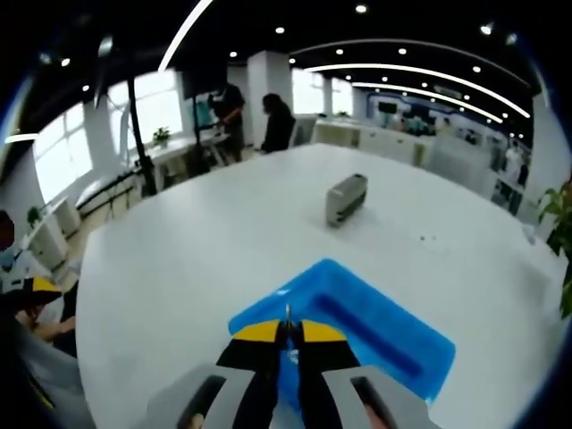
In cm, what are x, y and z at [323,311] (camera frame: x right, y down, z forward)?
(3.8, 9.5, 19.7)

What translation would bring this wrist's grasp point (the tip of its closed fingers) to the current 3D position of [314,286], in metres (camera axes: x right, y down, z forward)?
(0.023, 0.001, 0.068)

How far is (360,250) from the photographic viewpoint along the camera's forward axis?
28.6cm

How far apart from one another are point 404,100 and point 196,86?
5.054 m

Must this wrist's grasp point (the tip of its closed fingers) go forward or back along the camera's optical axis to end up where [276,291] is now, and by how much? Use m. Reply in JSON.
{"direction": "forward", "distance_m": 0.045}

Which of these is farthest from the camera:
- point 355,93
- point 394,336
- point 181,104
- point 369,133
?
point 355,93

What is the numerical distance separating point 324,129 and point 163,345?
349.5 centimetres

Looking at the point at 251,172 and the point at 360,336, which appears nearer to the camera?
the point at 360,336

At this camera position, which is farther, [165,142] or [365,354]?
[165,142]

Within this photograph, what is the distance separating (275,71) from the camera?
272.6 cm

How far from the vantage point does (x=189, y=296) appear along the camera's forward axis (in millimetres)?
220

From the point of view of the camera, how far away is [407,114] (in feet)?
11.754

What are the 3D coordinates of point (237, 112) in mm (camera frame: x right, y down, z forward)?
(-626, -1396, 1936)

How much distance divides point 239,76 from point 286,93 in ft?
4.185

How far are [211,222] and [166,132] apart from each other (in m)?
2.836

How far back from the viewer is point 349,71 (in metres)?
3.937

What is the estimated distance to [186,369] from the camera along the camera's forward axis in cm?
13.7

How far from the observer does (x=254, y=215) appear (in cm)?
38.2

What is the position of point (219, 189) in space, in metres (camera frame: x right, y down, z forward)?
(-0.199, -0.110, 0.512)

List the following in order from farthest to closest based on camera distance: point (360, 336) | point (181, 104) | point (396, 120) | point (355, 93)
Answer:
point (355, 93) > point (396, 120) > point (181, 104) > point (360, 336)

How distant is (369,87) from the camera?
4.525 meters

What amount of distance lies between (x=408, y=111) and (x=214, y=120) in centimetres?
481.1

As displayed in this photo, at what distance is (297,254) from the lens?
0.939 feet

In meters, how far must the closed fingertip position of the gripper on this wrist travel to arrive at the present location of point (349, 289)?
0.073

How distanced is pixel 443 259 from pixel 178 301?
16.79 inches

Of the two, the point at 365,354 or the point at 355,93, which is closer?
the point at 365,354

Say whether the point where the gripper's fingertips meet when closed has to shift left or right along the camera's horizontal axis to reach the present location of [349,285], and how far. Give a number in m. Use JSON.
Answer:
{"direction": "right", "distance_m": 0.055}
